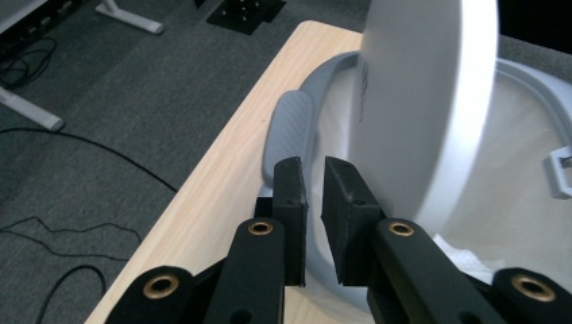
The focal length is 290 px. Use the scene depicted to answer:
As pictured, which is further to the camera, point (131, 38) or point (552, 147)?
point (131, 38)

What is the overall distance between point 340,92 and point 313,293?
5.16 inches

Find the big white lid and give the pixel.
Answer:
(425, 101)

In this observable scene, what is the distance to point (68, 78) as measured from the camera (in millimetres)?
1536

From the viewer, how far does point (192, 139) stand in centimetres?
129.9

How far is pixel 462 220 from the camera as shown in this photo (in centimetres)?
25.6

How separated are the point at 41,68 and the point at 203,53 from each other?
35.43 inches

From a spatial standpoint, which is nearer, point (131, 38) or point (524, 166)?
point (524, 166)

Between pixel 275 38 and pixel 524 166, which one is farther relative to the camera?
pixel 275 38

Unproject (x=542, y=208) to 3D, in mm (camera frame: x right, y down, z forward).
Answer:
(178, 32, 201)

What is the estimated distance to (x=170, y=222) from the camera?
42.6 cm

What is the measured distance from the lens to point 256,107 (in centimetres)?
52.1

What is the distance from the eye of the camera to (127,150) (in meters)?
1.292

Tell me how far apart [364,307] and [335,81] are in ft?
0.468

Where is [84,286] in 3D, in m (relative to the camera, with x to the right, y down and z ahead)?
(-0.714, 0.441, 1.027)

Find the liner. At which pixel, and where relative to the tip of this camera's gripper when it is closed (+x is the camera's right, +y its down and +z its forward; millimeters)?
(513, 196), offset (166, 19, 111)

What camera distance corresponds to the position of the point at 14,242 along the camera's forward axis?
44.15 inches

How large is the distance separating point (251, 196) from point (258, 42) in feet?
4.394

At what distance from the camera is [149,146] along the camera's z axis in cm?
129.5
